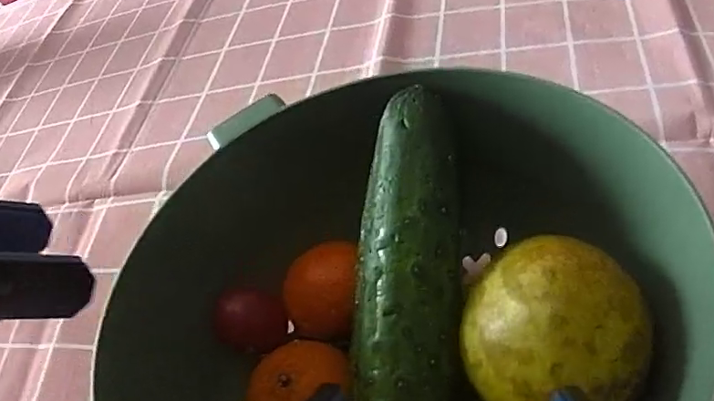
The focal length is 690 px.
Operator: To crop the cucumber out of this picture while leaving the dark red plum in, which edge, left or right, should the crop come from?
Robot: right
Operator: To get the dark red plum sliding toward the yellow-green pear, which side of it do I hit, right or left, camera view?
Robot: left
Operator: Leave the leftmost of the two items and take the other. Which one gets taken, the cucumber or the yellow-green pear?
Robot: the yellow-green pear
